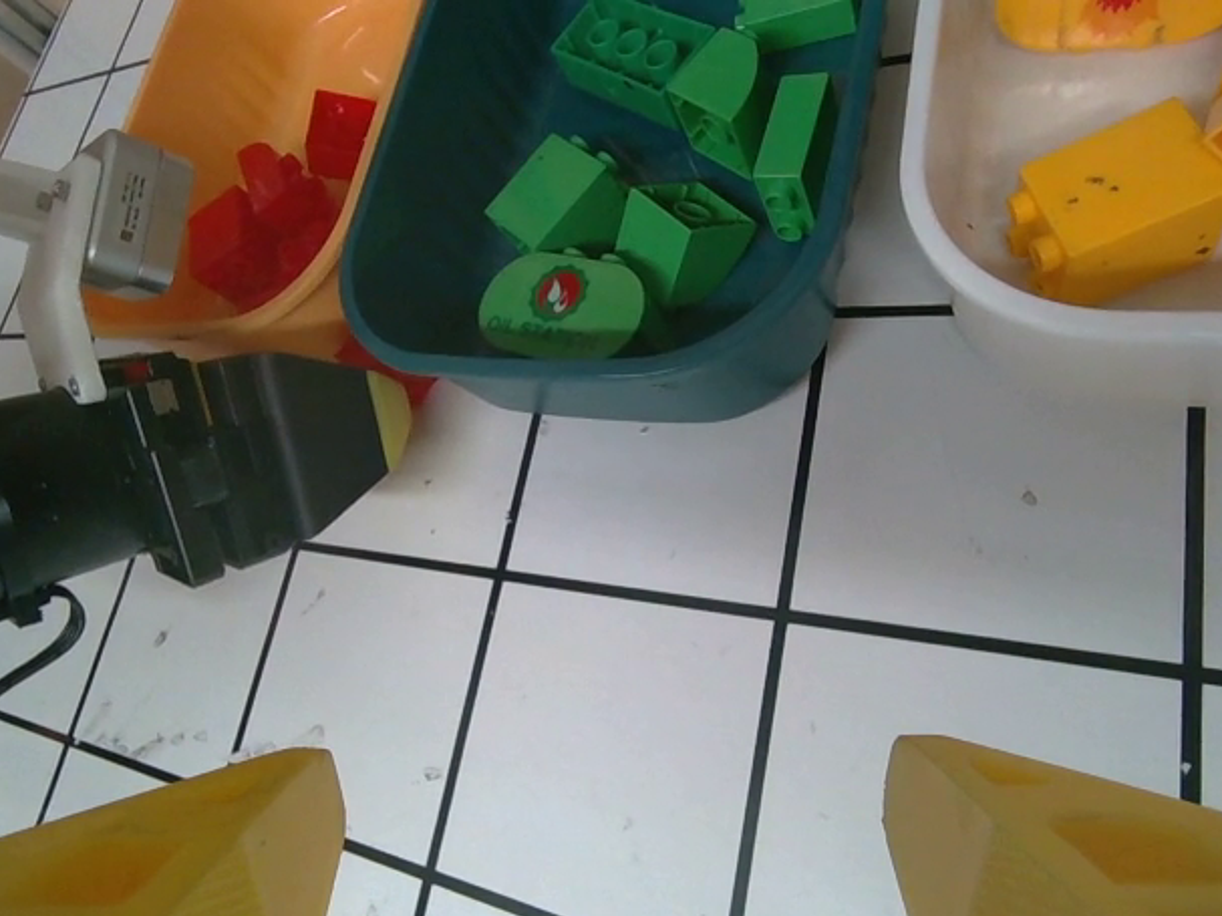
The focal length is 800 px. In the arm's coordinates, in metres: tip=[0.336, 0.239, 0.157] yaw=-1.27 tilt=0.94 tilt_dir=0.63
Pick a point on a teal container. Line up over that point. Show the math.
Teal container: at (613, 371)
Going straight down, the gripper lands at: (826, 810)
Offset right in the picture ≈ -0.029 m
Offset up in the picture ≈ 0.105 m
Picture right, in the arm's axes = (cos(yaw), sin(yaw)) = (cos(-1.27), sin(-1.27)) = (0.296, -0.955)
Picture up, in the arm's axes = (-sin(yaw), cos(yaw)) = (0.955, 0.296)
Move = offset right × picture right + offset up × picture up = -0.029 × (0.296, -0.955) + 0.105 × (0.955, 0.296) = (0.092, 0.059) m
Target = tip + move = (0.336, 0.239) + (0.092, 0.059) = (0.428, 0.298) m
Distance to move = √(0.092² + 0.059²) = 0.109 m
Already lined up (within 0.02 m)? 0.109 ≥ 0.02, so no
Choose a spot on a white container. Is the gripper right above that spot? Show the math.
White container: at (995, 302)
Going straight down, the gripper lands at: (826, 810)
Offset right in the picture ≈ 0.060 m
Offset up in the picture ≈ 0.100 m
Picture right, in the arm's axes = (cos(yaw), sin(yaw)) = (cos(-1.27), sin(-1.27)) = (0.296, -0.955)
Picture up, in the arm's axes = (-sin(yaw), cos(yaw)) = (0.955, 0.296)
Move = offset right × picture right + offset up × picture up = 0.060 × (0.296, -0.955) + 0.100 × (0.955, 0.296) = (0.113, -0.028) m
Target = tip + move = (0.336, 0.239) + (0.113, -0.028) = (0.449, 0.211) m
Distance to move = √(0.113² + (-0.028)²) = 0.116 m
Lined up (within 0.02 m)? 0.116 ≥ 0.02, so no
